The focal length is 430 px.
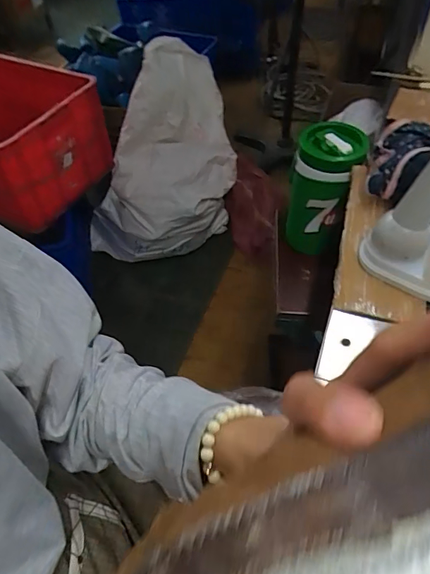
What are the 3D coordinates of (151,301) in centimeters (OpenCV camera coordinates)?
(-24.3, 5.5, 164.6)

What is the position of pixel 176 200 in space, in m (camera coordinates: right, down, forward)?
(-0.128, -0.288, 1.443)

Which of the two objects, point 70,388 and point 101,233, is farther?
point 101,233

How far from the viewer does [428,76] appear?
91.0 centimetres

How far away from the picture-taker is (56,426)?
12.63 inches

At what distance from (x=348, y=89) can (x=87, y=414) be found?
1.744m

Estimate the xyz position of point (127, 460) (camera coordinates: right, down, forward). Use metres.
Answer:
(-0.066, 0.130, 0.324)

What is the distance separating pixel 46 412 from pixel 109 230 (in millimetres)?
1373

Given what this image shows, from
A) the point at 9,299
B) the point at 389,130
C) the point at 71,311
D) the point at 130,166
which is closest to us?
the point at 9,299

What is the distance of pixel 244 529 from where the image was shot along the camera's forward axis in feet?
0.369

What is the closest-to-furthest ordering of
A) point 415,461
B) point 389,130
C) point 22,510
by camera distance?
point 415,461 → point 22,510 → point 389,130

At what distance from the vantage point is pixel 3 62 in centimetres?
134.1

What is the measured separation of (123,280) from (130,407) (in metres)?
1.404

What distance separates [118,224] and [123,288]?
0.254 meters

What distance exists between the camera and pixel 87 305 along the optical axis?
0.350 meters

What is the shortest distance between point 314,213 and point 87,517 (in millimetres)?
625

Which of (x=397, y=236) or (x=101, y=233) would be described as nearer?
(x=397, y=236)

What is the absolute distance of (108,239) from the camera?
5.395 feet

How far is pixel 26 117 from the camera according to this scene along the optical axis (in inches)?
57.02

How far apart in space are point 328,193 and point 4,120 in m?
1.250

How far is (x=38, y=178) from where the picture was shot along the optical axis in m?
1.234

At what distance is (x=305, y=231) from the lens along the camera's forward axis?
86.0 centimetres
